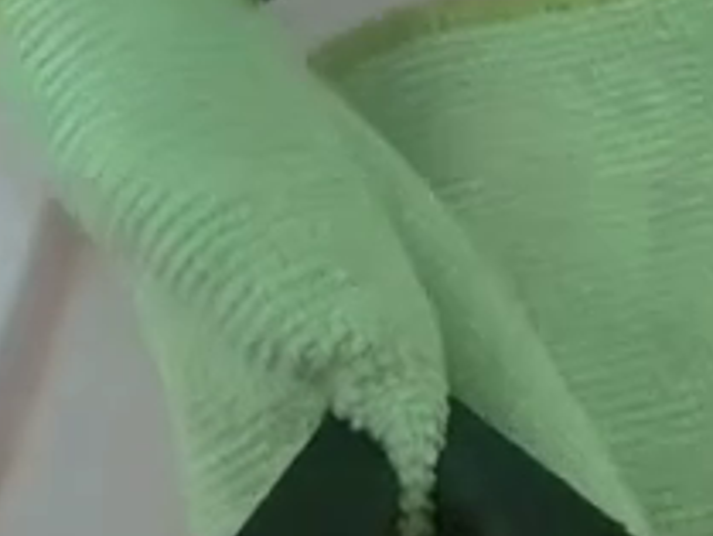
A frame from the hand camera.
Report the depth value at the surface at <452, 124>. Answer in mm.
150 mm.

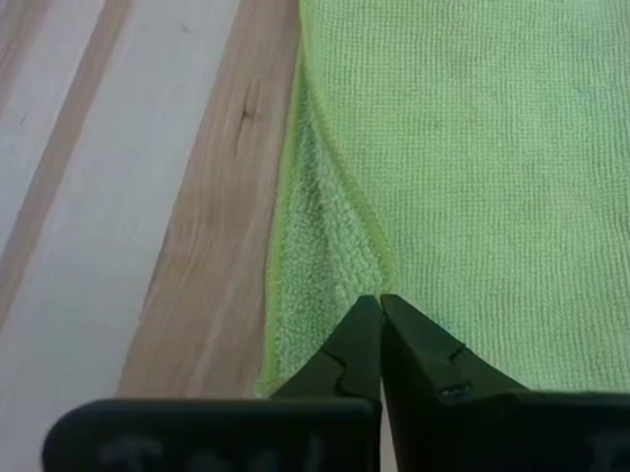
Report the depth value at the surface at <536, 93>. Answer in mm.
153 mm.

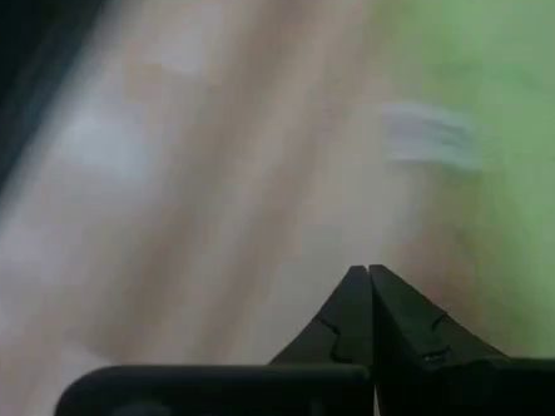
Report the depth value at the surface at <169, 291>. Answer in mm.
138 mm.

